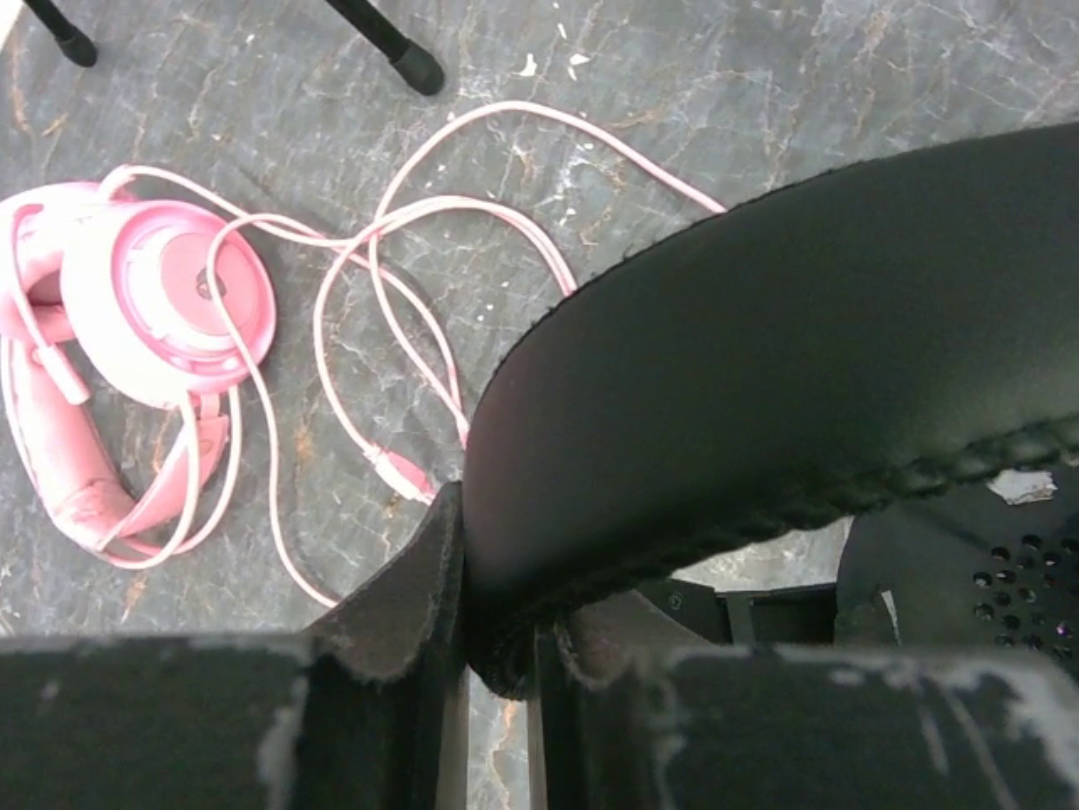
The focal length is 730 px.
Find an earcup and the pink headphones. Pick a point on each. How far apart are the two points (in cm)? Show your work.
Earcup: pixel (137, 294), depth ≈ 33.7 cm
Pink headphones: pixel (83, 260), depth ≈ 33.3 cm
Gap in the image plane ≈ 2.8 cm
Depth gap = 33.7 - 33.3 = 0.4 cm
Total distance = sqrt(gap in the image plane^2 + depth gap^2) = sqrt(2.8^2 + 0.4^2) = 2.8 cm
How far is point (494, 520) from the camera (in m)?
0.084
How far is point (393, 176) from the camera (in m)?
0.386
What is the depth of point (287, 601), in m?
0.415
